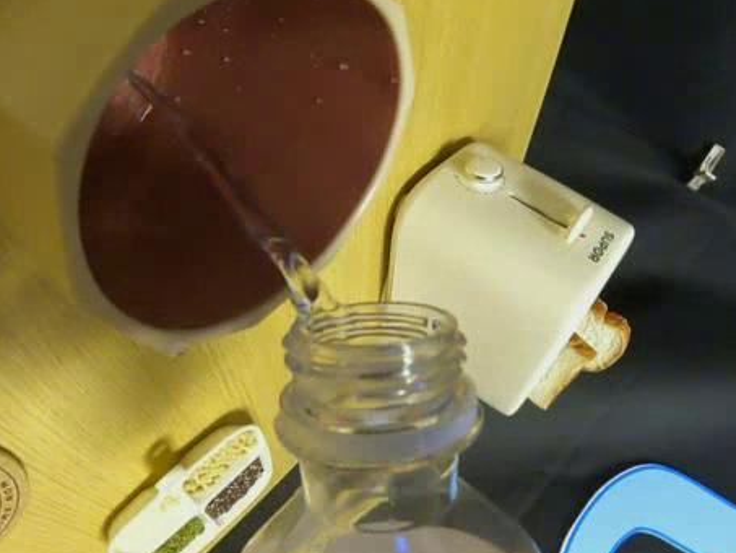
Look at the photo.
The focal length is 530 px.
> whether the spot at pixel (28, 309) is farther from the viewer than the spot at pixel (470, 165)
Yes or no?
No
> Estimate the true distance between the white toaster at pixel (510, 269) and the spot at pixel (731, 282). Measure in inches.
Approximately 29.9 inches.
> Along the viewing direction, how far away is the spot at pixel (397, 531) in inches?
Close to 3.3 inches.
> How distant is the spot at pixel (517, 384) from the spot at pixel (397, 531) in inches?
approx 14.0 inches
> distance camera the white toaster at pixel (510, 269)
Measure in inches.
Around 13.9 inches.
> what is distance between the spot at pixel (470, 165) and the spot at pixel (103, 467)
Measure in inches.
About 13.7 inches.
